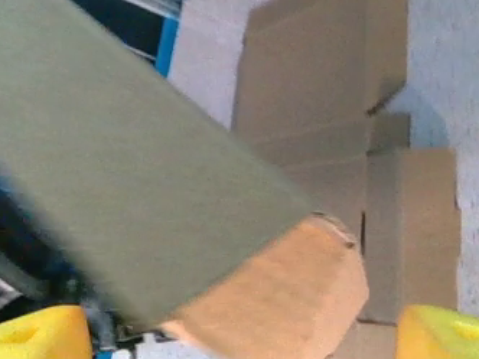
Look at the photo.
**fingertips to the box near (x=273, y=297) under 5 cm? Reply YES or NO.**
YES

